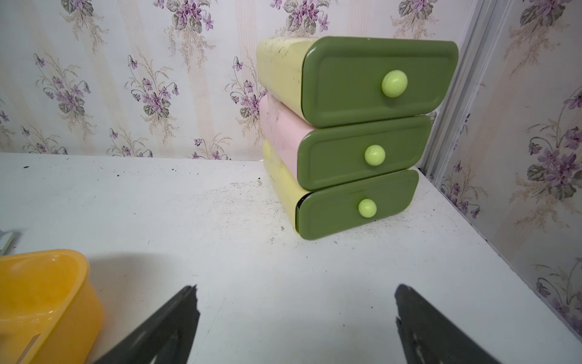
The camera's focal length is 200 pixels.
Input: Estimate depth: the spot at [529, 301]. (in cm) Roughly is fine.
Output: 22 centimetres
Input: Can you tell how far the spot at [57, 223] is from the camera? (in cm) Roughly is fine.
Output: 31 centimetres
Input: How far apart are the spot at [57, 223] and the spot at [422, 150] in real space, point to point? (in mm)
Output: 557 millimetres
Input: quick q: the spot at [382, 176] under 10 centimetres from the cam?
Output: no
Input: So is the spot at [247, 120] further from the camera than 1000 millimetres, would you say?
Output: no
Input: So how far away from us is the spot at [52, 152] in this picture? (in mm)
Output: 550 millimetres
